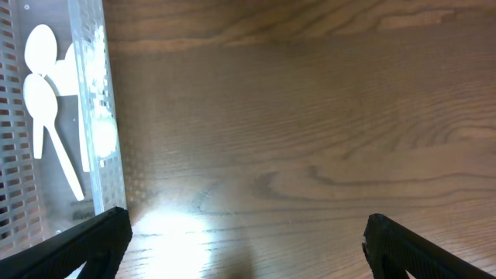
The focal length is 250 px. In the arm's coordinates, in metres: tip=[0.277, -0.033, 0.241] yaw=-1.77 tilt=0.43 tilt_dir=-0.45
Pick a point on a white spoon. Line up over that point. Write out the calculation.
White spoon: pixel (40, 100)
Going straight down, the gripper lands at: (226, 161)
Error right in the picture: about -0.233 m
Error up in the picture: about 0.078 m
Picture right, in the arm's axes = (cos(yaw), sin(yaw)) = (cos(-1.77), sin(-1.77)) = (-0.198, -0.980)
Picture up, in the arm's axes = (-sin(yaw), cos(yaw)) = (0.980, -0.198)
Move = error right * picture right + error up * picture up = -0.233 * (-0.198, -0.980) + 0.078 * (0.980, -0.198) = (0.123, 0.213) m
Target = tip + move = (0.277, -0.033) + (0.123, 0.213) = (0.400, 0.180) m
Distance to move = sqrt(0.123^2 + 0.213^2) = 0.246 m
Lined up before the move (within 0.02 m)? 0.246 >= 0.02, so no
